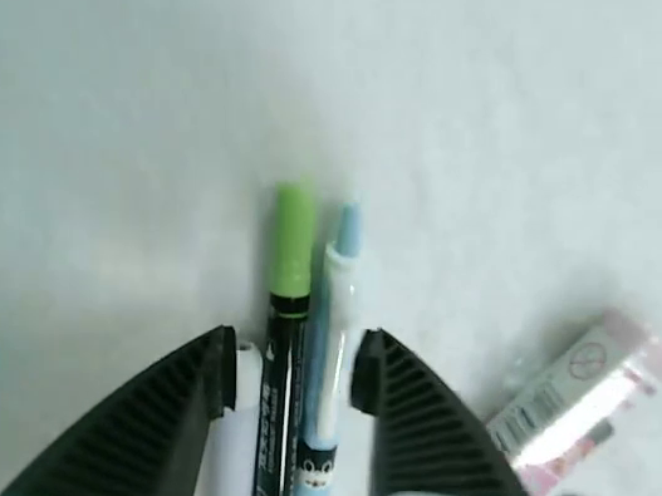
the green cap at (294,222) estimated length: 3.0 centimetres.
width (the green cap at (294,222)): 1.0 centimetres.
